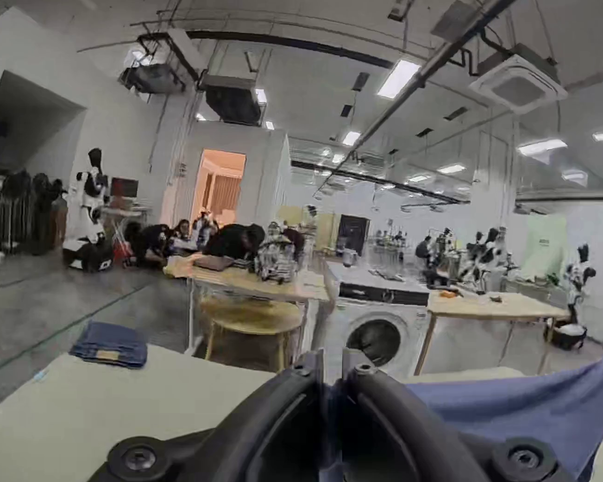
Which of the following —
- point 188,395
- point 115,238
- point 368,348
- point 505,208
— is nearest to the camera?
point 188,395

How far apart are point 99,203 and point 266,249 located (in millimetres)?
2852

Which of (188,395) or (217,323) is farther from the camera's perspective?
(217,323)

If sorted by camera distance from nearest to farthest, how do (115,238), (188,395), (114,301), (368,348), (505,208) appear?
(188,395) < (368,348) < (114,301) < (115,238) < (505,208)

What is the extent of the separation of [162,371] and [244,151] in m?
5.96

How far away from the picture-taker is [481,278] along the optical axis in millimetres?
3813

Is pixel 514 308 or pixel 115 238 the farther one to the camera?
pixel 115 238

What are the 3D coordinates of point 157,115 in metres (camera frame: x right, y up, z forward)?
(-3.408, 2.873, 5.139)

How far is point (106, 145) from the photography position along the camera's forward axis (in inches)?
155.40

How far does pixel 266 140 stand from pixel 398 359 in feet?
18.85

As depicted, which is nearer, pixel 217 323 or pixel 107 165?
pixel 217 323

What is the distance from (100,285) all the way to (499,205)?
8188 millimetres

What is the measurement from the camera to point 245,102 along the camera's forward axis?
4905 millimetres

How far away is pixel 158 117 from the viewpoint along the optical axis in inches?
203.04

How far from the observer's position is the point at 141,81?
14.015 feet

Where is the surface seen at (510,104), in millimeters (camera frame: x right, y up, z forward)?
(2813, 1888, 2513)

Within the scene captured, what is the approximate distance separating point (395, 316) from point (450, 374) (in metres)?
0.49

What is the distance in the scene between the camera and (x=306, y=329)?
1.75 metres

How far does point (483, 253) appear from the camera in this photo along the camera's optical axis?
12.733 feet

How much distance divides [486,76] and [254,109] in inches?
176.60

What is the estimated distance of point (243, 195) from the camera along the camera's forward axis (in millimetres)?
6189

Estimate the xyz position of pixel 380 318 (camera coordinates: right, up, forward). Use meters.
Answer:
(0.449, -0.455, 1.440)

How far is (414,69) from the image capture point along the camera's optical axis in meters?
2.83
